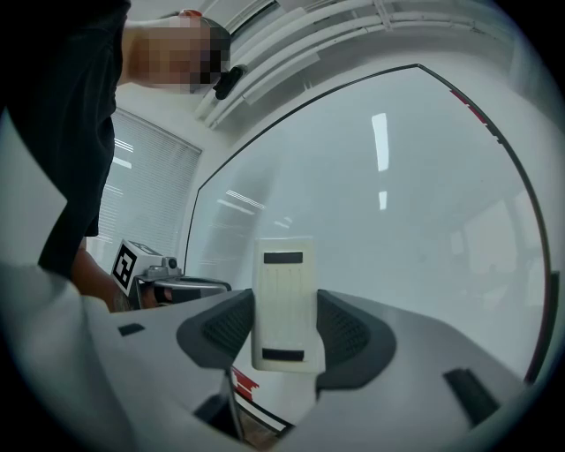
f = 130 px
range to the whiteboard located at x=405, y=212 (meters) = 0.148
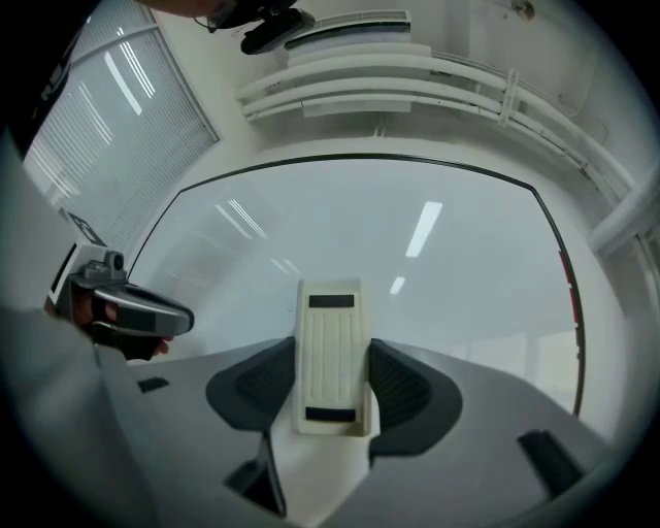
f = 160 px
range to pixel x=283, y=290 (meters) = 0.177
